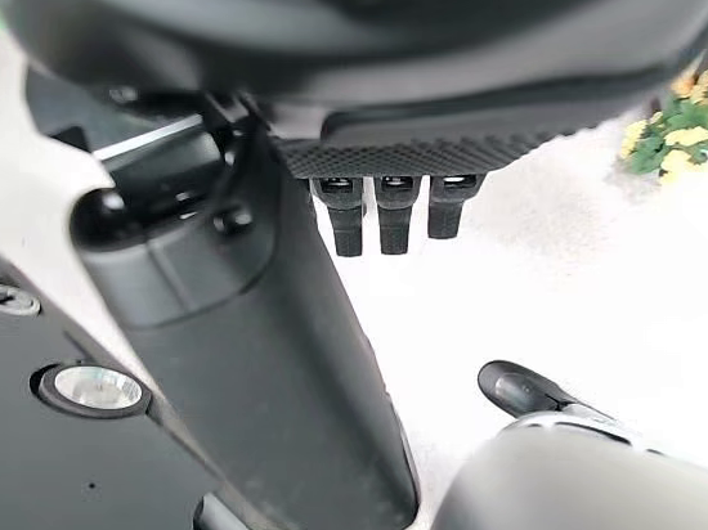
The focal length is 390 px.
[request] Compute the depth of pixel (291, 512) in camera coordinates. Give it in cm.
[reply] 8.7
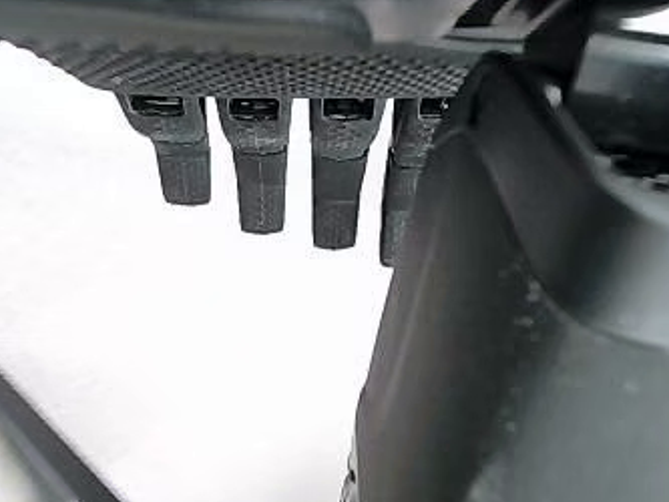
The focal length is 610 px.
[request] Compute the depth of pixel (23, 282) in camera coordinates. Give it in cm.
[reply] 69.4
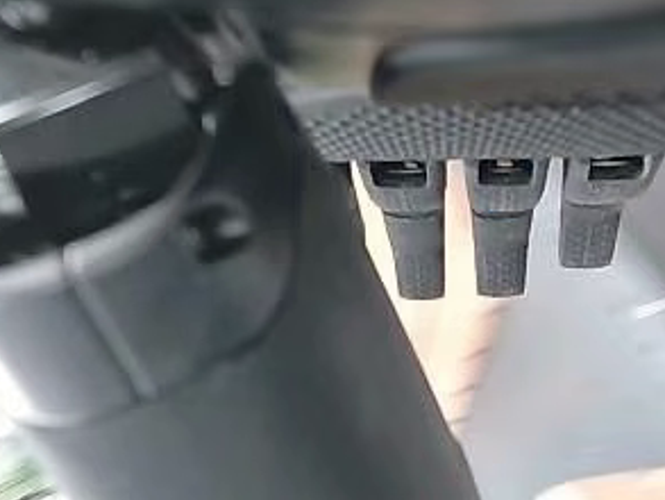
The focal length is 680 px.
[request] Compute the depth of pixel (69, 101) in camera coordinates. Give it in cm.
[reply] 5.7
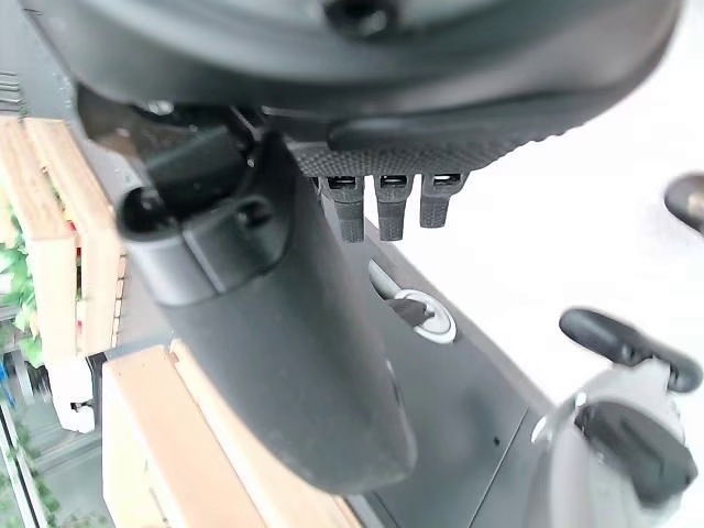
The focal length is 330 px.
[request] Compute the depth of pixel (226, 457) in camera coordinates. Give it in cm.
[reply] 35.0
